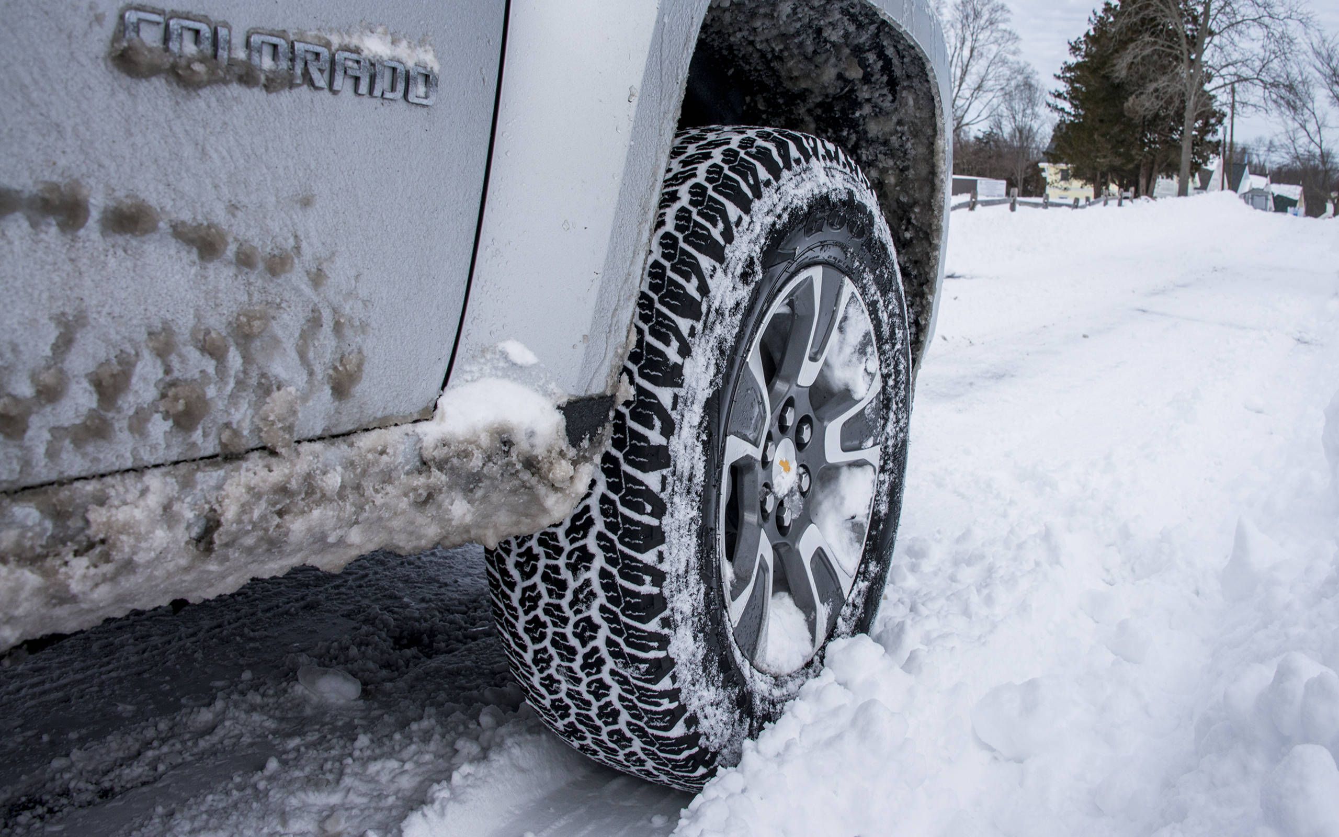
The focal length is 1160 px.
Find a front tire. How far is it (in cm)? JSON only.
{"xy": [728, 470], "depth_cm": 135.1}
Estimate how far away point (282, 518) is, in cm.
97.2
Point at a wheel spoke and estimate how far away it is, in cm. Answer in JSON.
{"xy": [800, 332], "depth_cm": 145.5}
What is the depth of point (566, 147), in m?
1.088
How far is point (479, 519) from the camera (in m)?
1.123
